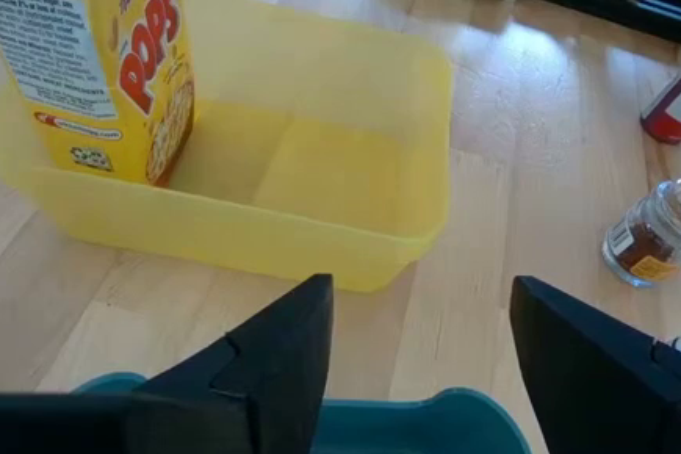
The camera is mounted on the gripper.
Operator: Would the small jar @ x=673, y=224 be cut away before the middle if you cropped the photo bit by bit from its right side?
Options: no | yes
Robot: yes
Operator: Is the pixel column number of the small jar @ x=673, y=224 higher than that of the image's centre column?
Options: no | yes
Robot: yes
